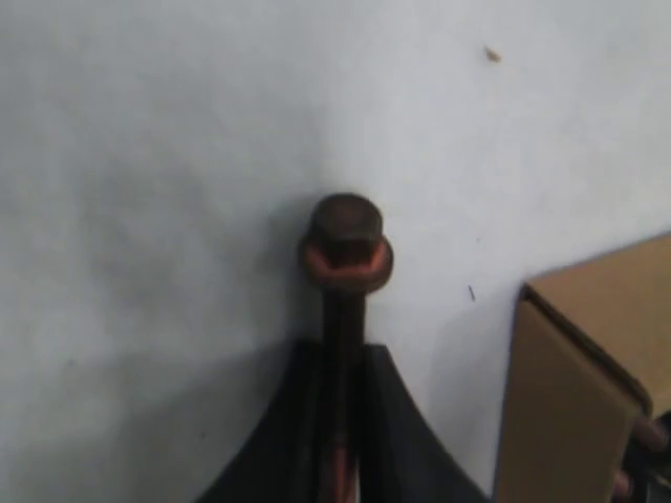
How much distance separates the camera from the spot at (x=286, y=247)?
Answer: About 10.4 centimeters
How much distance separates the camera from the bolt @ (x=347, y=253)?
Answer: About 9.1 centimeters
How much distance separates the camera from the spot at (x=646, y=397)?
Answer: About 9.8 centimeters
How much distance separates the camera from the spot at (x=355, y=217)?
Answer: About 9.3 centimeters
How much distance separates the camera from the spot at (x=159, y=476)?
Answer: About 11.2 centimeters
How much distance separates the camera from the spot at (x=55, y=337)?
Answer: About 9.4 centimeters
does the spot at (x=381, y=335) exceed 5 centimeters in distance from the camera
True or false?
Answer: True
